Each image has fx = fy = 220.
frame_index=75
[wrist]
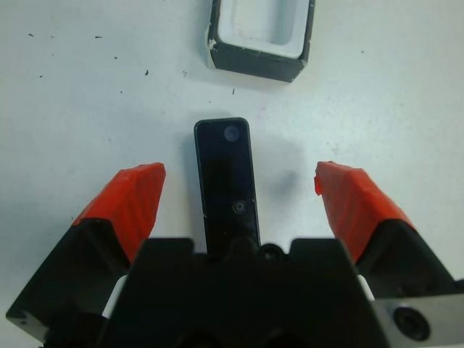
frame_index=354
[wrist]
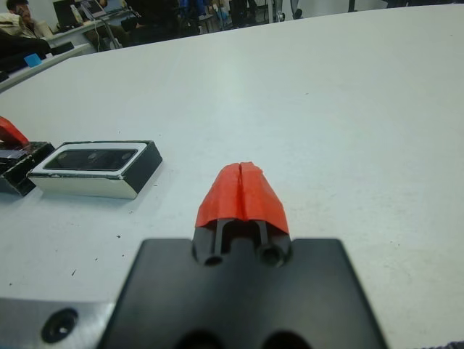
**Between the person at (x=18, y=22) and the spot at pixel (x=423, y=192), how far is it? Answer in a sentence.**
The spot at pixel (x=423, y=192) and the person at (x=18, y=22) sit about 49.9 inches from each other.

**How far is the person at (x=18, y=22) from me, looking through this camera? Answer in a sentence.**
From the lens, the person at (x=18, y=22) is about 29.2 inches away.

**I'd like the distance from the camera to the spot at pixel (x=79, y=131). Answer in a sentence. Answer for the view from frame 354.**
From where the picture was taken, the spot at pixel (x=79, y=131) is about 10.8 inches away.

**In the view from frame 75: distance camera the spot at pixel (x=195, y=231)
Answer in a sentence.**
The camera sees the spot at pixel (x=195, y=231) at a depth of 4.8 inches.

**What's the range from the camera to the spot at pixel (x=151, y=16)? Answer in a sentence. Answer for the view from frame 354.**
The z-distance from the camera to the spot at pixel (x=151, y=16) is 55.0 inches.

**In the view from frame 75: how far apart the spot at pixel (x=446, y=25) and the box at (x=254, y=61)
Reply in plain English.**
Straight-line distance, the spot at pixel (x=446, y=25) to the box at (x=254, y=61): 5.1 inches.

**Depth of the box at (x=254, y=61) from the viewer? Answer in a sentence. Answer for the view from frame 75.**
Along the camera's viewing axis, the box at (x=254, y=61) is 4.1 inches out.

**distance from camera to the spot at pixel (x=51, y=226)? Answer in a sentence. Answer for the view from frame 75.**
The distance from the camera to the spot at pixel (x=51, y=226) is 4.5 inches.

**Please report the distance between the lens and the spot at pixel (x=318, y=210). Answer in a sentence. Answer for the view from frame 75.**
The spot at pixel (x=318, y=210) is at a depth of 5.0 inches.

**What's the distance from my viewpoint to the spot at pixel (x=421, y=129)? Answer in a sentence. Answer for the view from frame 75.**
The z-distance from the camera to the spot at pixel (x=421, y=129) is 5.1 inches.

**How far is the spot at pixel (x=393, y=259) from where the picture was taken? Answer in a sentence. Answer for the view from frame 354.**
In camera coordinates, the spot at pixel (x=393, y=259) has a depth of 3.9 inches.

